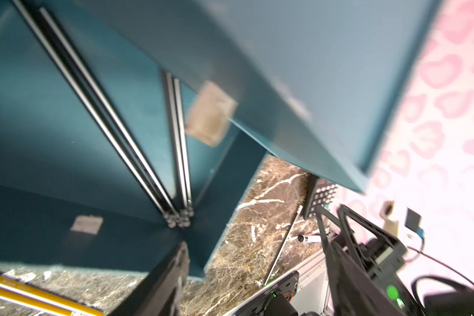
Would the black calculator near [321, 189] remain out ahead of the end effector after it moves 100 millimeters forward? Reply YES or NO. YES
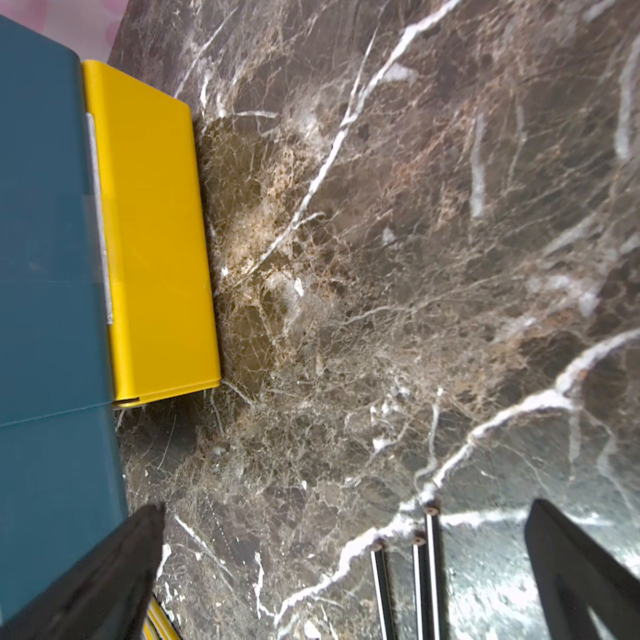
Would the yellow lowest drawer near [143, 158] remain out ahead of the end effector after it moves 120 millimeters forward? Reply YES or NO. YES
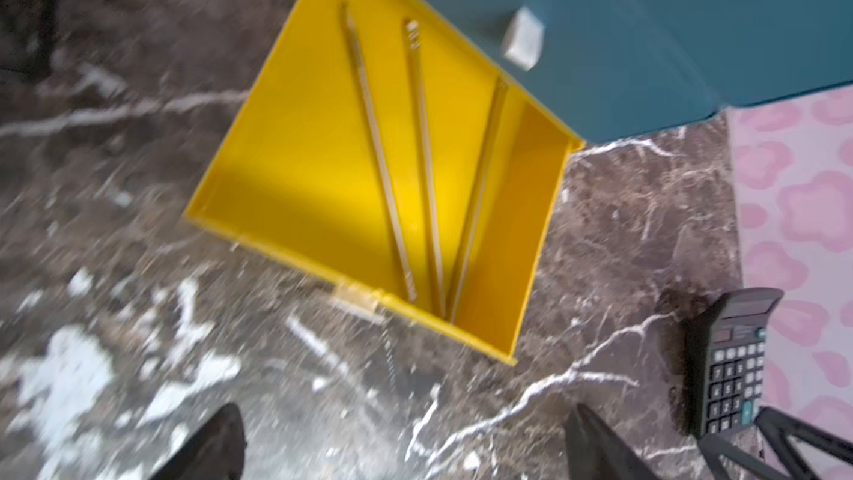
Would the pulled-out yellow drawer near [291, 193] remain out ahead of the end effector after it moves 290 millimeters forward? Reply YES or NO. NO
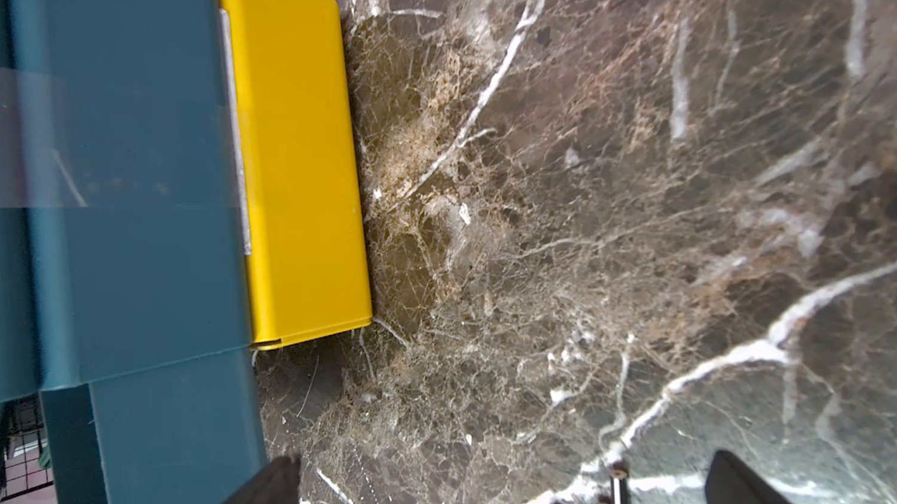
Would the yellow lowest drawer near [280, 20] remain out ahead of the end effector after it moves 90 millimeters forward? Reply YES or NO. YES
